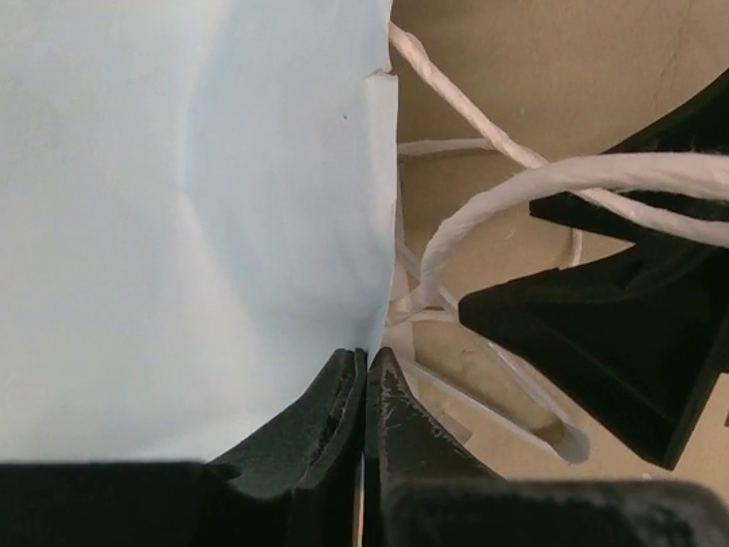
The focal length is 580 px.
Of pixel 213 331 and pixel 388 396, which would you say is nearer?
pixel 388 396

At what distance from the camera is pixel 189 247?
26.0cm

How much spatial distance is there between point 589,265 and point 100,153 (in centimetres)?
20.7

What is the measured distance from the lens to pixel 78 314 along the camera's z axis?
26.3 centimetres

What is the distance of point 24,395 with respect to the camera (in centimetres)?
26.5

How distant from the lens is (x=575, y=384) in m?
0.178

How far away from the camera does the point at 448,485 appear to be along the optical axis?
33mm

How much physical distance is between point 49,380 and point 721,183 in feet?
0.888

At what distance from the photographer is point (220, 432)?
0.271 meters

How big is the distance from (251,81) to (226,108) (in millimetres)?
16

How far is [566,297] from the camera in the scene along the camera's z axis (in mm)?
155

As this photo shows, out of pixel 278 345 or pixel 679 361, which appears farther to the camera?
pixel 278 345

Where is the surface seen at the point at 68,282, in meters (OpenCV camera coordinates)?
(-0.129, 0.004, 0.261)

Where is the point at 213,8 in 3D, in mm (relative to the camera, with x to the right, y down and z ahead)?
(-63, -111, 245)

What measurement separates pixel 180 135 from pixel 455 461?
21.6 cm

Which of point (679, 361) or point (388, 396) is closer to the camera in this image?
point (388, 396)

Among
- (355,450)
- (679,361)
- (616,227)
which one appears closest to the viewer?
(355,450)

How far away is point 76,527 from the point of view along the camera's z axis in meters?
0.032

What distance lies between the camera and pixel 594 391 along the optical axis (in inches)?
6.84

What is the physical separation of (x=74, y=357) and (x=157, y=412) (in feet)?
0.143

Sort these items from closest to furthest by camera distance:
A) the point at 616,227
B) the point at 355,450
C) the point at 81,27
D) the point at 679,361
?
1. the point at 355,450
2. the point at 679,361
3. the point at 616,227
4. the point at 81,27

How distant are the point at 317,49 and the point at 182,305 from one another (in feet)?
0.411

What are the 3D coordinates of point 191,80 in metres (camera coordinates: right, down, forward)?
(-0.074, -0.083, 0.251)
